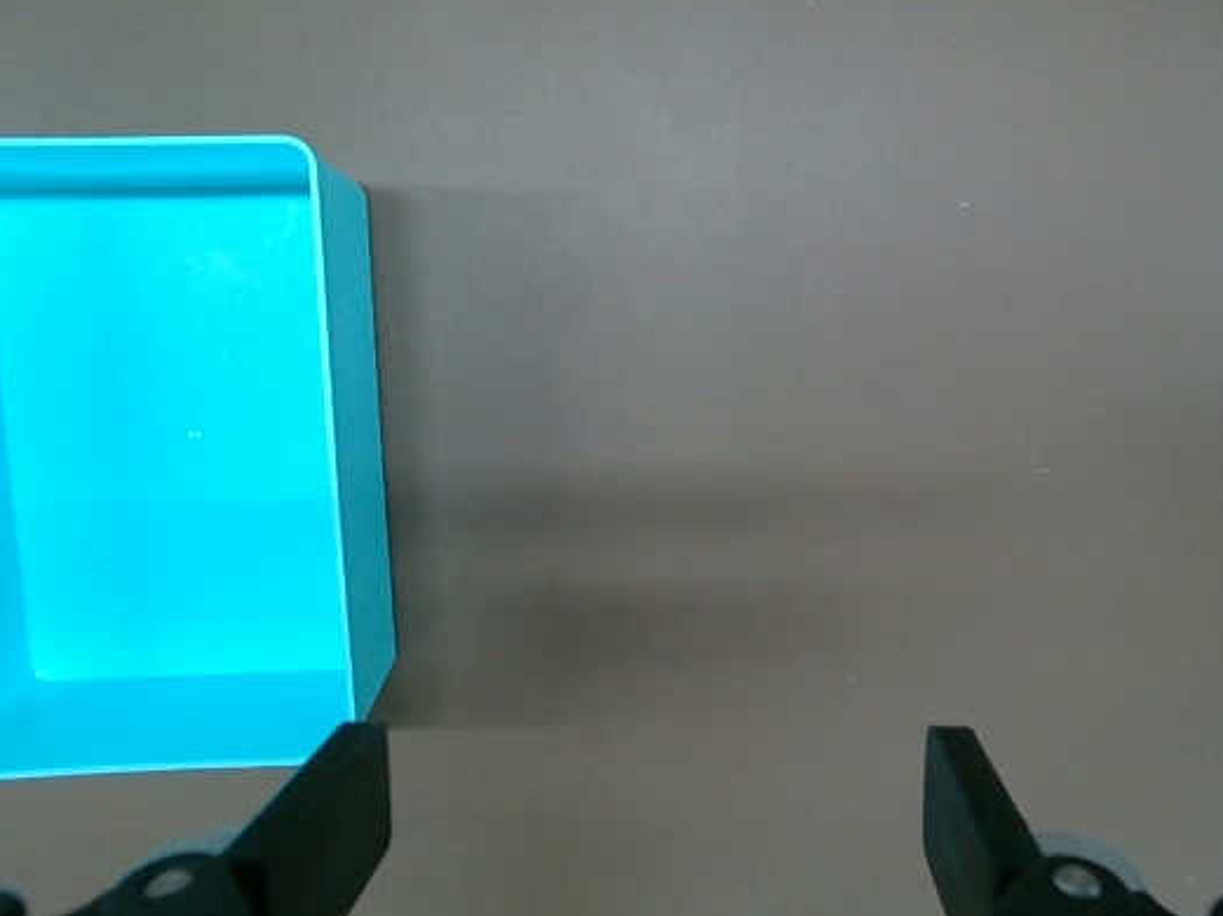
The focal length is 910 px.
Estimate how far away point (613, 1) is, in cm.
53.1
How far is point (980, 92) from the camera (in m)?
0.549
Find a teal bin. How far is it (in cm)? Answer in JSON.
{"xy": [177, 586], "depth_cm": 56.1}
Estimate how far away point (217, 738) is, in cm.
49.4
